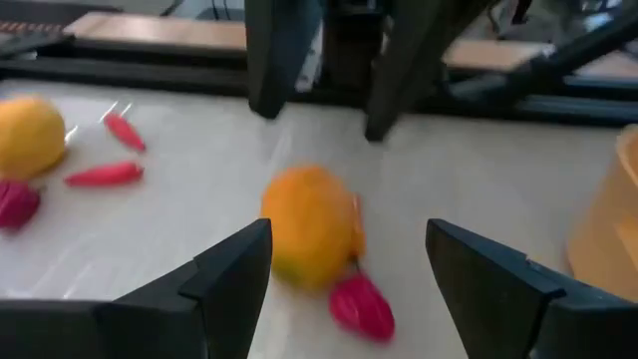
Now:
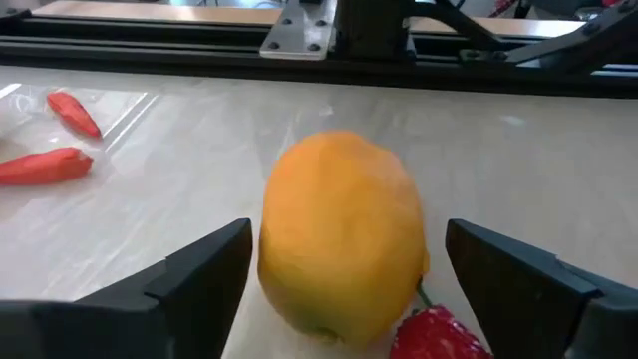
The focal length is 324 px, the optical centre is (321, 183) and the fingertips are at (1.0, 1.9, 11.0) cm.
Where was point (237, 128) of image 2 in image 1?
[245, 142]
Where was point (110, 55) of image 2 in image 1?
[145, 75]
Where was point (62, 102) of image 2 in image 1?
[115, 120]
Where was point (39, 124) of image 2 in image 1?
[98, 137]
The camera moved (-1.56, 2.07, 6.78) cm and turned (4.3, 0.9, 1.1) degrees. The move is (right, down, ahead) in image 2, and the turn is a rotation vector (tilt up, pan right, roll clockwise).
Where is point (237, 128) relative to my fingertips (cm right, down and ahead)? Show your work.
Same point in image 1: (245, 142)
Lens distortion: small
Without the rotation = (245, 142) rotated by (-4.3, -0.9, -1.1) degrees = (240, 168)
Parallax in y = 168 - 128 = 40 px
Pixels from centre = 168 - 183 = -15 px
Depth = (focal length * move down - pixels from centre * move ahead) / parallax = (324 * 2.07 - (-15) * 6.78) / 40 = (670.68 - (-101.7)) / 40 = 772.38 / 40 = 19.3 cm
Right of the camera = (x - centre x) * depth / focal length = (237 - 321) * 19.3 / 324 = -5.0 cm
Down from the camera = (y - centre y) * depth / focal length = (128 - 183) * 19.3 / 324 = -3.3 cm
From the fingertips = (right, down, depth) - fingertips = (-5.0, -3.3, 19.3) - (1.0, 1.9, 11.0) = (-6.0, -5.2, 8.3) cm
Between the fingers? no
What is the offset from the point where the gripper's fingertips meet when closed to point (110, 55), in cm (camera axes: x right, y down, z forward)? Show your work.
Same point in image 1: (145, 75)
Lens distortion: small
Without the rotation = (145, 75) rotated by (-4.3, -0.9, -1.1) degrees = (140, 104)
Parallax in y = 104 - 55 = 49 px
Pixels from centre = 104 - 183 = -79 px
Depth = (focal length * move down - pixels from centre * move ahead) / parallax = (324 * 2.07 - (-79) * 6.78) / 49 = (670.68 - (-535.62)) / 49 = 1206.3 / 49 = 24.6 cm
Right of the camera: about -16.2 cm
Down from the camera: about -9.9 cm
From the fingertips = (right, down, depth) - fingertips = (-16.2, -9.9, 24.6) - (1.0, 1.9, 11.0) = (-17.2, -11.8, 13.6) cm
Between the fingers? no
